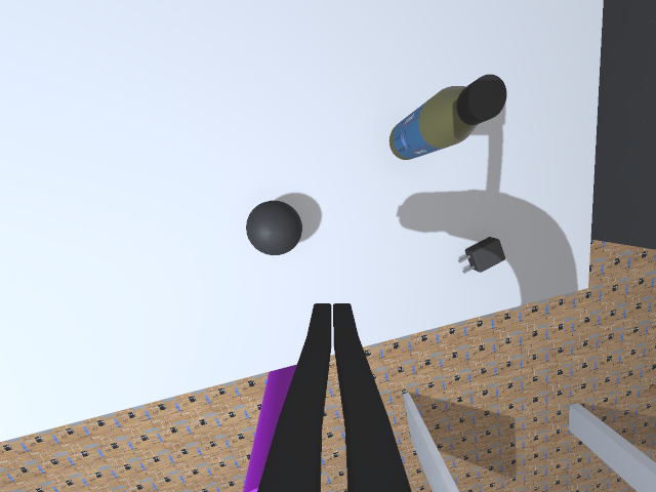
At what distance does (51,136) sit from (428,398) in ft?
5.68

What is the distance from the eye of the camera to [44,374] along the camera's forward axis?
1.081 ft

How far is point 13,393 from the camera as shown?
0.33 m

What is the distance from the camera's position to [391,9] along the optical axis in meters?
0.27

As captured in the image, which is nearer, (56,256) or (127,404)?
(56,256)

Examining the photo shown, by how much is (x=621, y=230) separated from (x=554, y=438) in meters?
1.84

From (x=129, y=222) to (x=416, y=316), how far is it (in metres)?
0.43

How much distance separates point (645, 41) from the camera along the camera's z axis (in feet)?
1.34

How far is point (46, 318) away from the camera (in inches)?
12.26

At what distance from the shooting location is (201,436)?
49.24 inches

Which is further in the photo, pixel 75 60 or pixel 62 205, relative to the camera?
pixel 62 205

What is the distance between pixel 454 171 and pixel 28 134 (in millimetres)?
525

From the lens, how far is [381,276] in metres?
0.34

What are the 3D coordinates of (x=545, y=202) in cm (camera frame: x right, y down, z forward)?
(32.3, -6.5, 33.7)

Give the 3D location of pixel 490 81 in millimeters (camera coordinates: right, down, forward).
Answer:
(117, -119, 164)

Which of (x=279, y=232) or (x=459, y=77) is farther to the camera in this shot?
(x=459, y=77)

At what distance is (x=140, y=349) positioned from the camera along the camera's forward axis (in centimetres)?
33.3

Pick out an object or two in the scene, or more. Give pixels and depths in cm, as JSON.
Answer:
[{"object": "ball", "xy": [274, 228], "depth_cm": 24.6}, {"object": "charger", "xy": [484, 254], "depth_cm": 32.6}, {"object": "bottle", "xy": [448, 117], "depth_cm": 18.9}]
